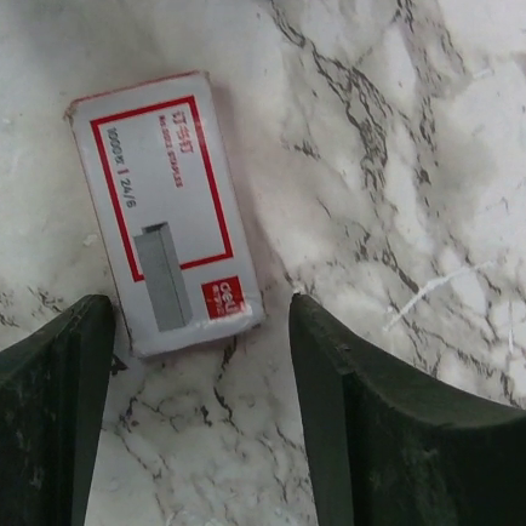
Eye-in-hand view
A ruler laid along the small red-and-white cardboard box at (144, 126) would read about 7.1 cm.
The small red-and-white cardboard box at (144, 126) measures 3.7 cm across.
